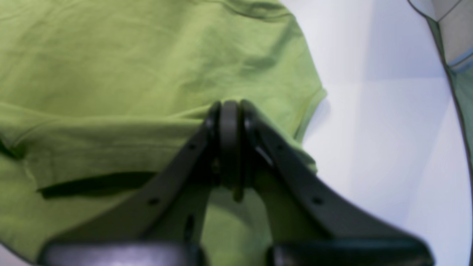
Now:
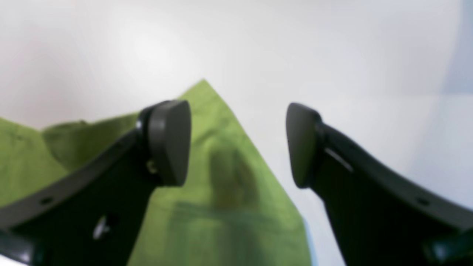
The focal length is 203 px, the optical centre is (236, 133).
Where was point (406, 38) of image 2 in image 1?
[335, 46]
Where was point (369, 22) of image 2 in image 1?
[311, 37]
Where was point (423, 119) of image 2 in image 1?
[358, 93]
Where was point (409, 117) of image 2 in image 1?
[350, 92]
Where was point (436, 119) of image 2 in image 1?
[366, 93]
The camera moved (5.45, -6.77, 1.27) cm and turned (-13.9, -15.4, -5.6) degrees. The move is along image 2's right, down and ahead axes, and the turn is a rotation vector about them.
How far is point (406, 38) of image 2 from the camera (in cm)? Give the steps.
In image 1: (335, 46)
Lens distortion: small
Corrected for the turn = (335, 46) rotated by (13.9, 15.4, 5.6) degrees = (457, -33)
Parallax in y = -33 - 38 = -71 px
Pixels from centre = -33 - 133 = -166 px
Depth = (focal length × move down - pixels from centre × move ahead) / parallax = (203 × (-6.77) - (-166) × 1.27) / (-71) = (-1374.31 - (-210.82)) / (-71) = -1163.49 / (-71) = 16.4 cm
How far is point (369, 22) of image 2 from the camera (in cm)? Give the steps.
In image 1: (311, 37)
Lens distortion: small
Corrected for the turn = (311, 37) rotated by (13.9, 15.4, 5.6) degrees = (421, -45)
Parallax in y = -45 - 22 = -67 px
Pixels from centre = -45 - 133 = -178 px
Depth = (focal length × move down - pixels from centre × move ahead) / parallax = (203 × (-6.77) - (-178) × 1.27) / (-67) = (-1374.31 - (-226.06)) / (-67) = -1148.25 / (-67) = 17.1 cm
